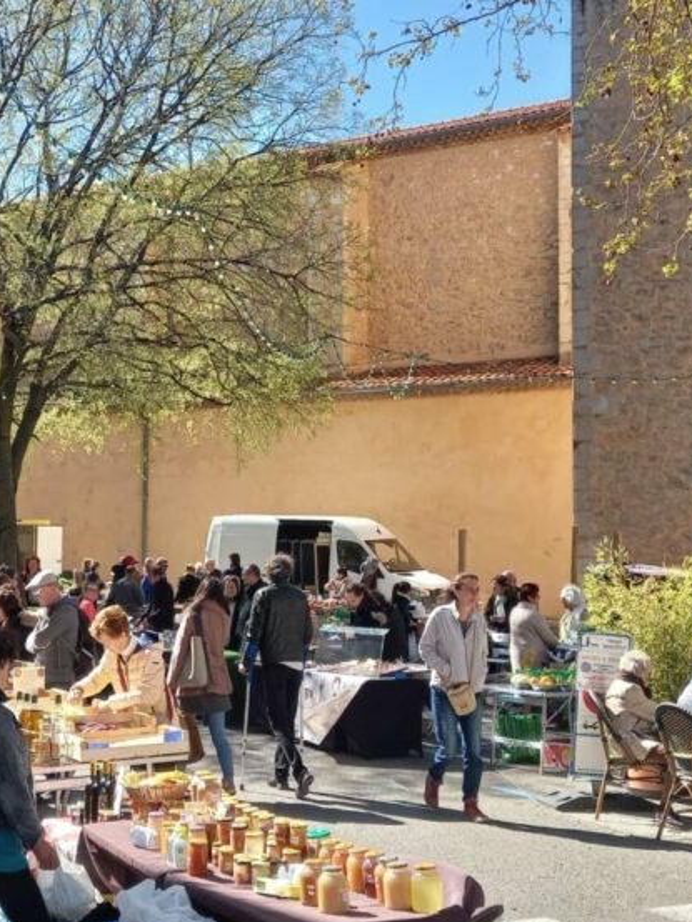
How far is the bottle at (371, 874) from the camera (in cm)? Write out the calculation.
Edge pixels: (372, 848), (370, 897)
Actual size ≈ 18.0 cm
Apparent size = √((372 - 370)² + (897 - 848)²) = 49 px
Focal length ≈ 1290 px
Distance = focal length × actual size / apparent size = 1290 × 18.0 / 49 = 473.9 cm
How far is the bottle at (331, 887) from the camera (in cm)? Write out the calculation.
Edge pixels: (332, 866), (332, 914)
Actual size ≈ 16.7 cm
Apparent size = 914 - 866 = 48 px
Distance = focal length × actual size / apparent size = 1290 × 16.7 / 48 = 448.8 cm
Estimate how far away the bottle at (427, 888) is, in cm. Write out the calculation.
Edge pixels: (427, 863), (427, 914)
Actual size ≈ 18.0 cm
Apparent size = 914 - 863 = 51 px
Distance = focal length × actual size / apparent size = 1290 × 18.0 / 51 = 455.3 cm
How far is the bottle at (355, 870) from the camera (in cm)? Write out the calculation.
Edge pixels: (356, 847), (353, 892)
Actual size ≈ 16.5 cm
Apparent size = √((356 - 353)² + (892 - 847)²) = 45 px
Distance = focal length × actual size / apparent size = 1290 × 16.5 / 45 = 473.0 cm
